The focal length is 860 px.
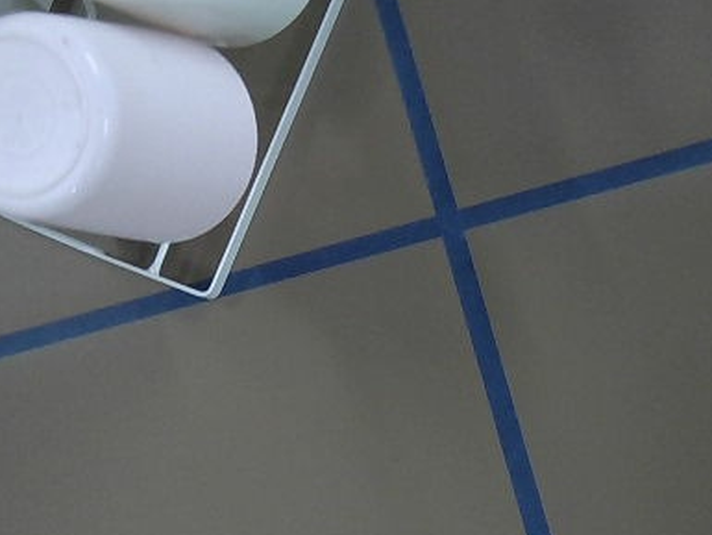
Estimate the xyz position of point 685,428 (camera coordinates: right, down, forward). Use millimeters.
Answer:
(140, 68, 364)

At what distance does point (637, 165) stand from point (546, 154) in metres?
0.039

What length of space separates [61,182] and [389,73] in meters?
0.196

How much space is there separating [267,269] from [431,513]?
130 millimetres

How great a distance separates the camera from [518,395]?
1.220 feet

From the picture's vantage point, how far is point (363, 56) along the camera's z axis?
0.397 m

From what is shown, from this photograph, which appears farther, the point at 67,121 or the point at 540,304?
the point at 540,304

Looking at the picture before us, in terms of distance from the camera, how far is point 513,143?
0.386m

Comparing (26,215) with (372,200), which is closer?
(26,215)

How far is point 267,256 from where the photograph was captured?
389 millimetres

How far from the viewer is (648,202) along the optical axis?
378 mm

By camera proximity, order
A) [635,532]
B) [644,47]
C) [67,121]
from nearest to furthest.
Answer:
[67,121] → [635,532] → [644,47]

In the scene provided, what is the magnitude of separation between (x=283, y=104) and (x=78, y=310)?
0.435ft

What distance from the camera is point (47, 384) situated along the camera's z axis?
0.389 m

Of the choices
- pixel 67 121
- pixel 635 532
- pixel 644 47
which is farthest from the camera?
pixel 644 47

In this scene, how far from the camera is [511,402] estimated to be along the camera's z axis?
0.372 m

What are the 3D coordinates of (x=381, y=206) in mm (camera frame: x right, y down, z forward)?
(12, -27, 387)

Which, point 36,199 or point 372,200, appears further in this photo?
point 372,200

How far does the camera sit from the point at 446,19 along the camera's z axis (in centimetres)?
39.6

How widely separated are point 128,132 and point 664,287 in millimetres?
240

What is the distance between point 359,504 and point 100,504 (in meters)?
0.117

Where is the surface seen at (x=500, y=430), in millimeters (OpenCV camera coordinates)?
(63, 71, 371)

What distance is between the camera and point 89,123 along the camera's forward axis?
0.234 meters
